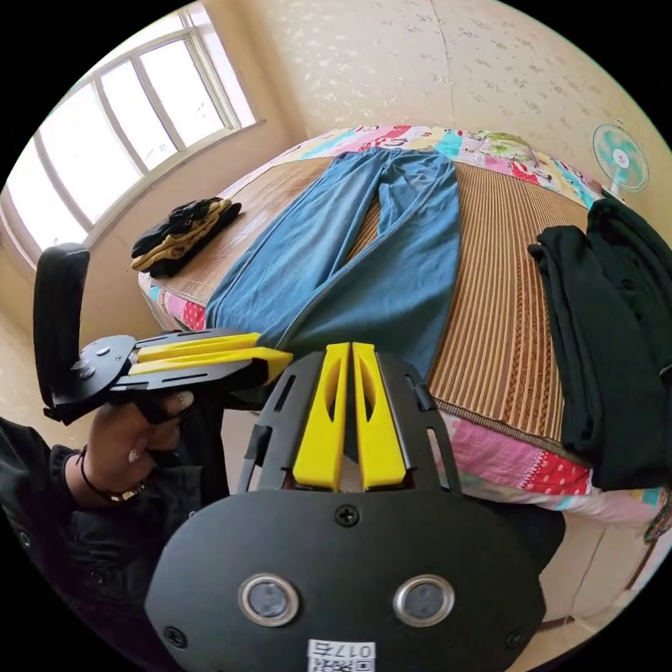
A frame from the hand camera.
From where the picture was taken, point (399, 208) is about thirty-seven centimetres away.
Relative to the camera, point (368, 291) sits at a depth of twenty-seven centimetres.
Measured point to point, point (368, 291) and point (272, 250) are twenty-three centimetres apart.
